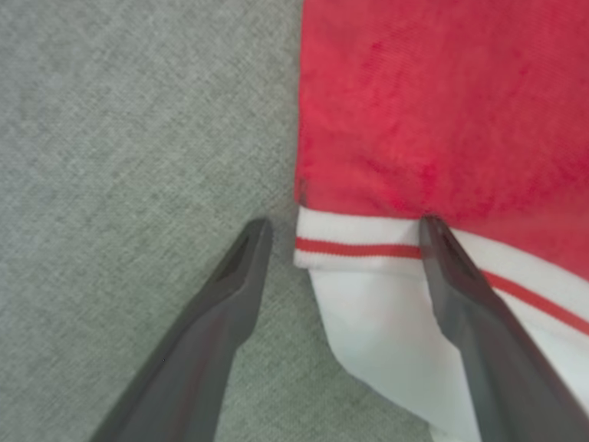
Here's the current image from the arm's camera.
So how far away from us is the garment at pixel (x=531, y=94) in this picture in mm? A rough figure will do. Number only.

81

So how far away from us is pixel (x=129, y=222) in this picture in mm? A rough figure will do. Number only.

101

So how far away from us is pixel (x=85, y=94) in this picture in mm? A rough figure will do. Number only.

93

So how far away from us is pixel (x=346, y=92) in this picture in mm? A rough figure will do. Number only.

83

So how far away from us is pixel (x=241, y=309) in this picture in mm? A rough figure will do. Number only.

81

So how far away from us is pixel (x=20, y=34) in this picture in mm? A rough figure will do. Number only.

92

